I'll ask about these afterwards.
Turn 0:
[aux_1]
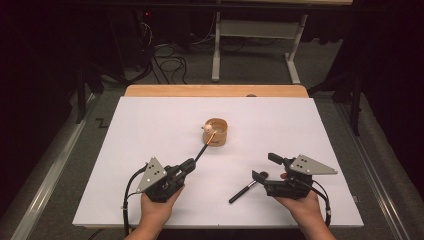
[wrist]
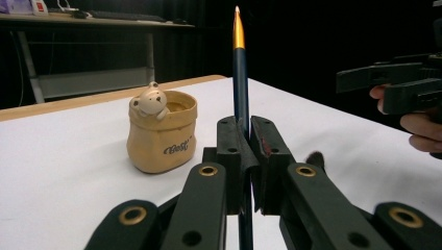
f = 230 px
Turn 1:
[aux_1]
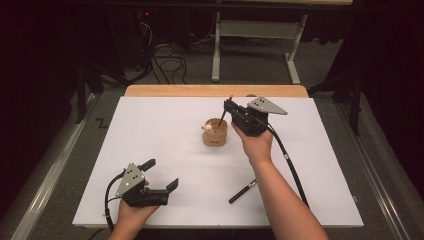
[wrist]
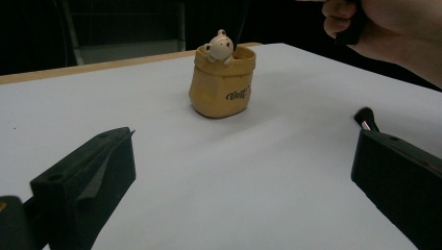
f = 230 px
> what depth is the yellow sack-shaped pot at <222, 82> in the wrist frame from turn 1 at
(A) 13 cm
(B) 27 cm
B
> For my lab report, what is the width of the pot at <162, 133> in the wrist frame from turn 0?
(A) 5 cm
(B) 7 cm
B
